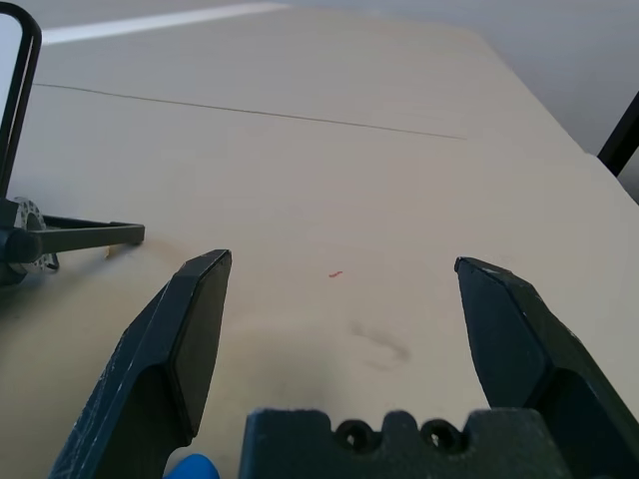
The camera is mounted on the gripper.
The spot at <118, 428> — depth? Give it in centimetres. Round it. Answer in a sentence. In camera coordinates, the spot at <118, 428> has a depth of 6 centimetres.
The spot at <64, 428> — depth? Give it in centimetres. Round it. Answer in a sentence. In camera coordinates, the spot at <64, 428> has a depth of 16 centimetres.
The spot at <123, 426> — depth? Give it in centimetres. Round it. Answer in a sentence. In camera coordinates, the spot at <123, 426> has a depth of 6 centimetres.
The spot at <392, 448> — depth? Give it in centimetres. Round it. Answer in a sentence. In camera coordinates, the spot at <392, 448> has a depth of 6 centimetres.
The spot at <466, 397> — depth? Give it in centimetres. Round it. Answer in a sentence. In camera coordinates, the spot at <466, 397> has a depth of 18 centimetres.
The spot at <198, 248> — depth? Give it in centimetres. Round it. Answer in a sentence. In camera coordinates, the spot at <198, 248> has a depth of 23 centimetres.
